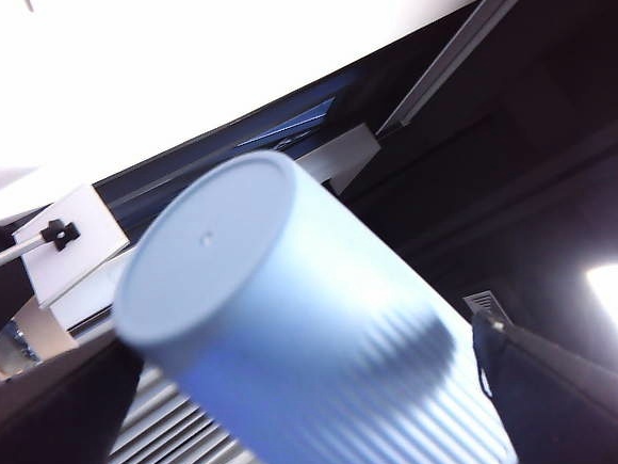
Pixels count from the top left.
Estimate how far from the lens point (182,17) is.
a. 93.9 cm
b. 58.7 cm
a. 93.9 cm

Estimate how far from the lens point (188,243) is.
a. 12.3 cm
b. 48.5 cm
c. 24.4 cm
a. 12.3 cm

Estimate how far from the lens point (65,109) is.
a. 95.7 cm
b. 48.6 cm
a. 95.7 cm

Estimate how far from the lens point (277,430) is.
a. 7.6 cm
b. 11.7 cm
b. 11.7 cm

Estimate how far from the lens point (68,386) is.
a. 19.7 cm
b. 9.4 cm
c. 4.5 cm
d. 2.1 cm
b. 9.4 cm

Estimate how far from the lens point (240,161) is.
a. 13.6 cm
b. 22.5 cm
a. 13.6 cm

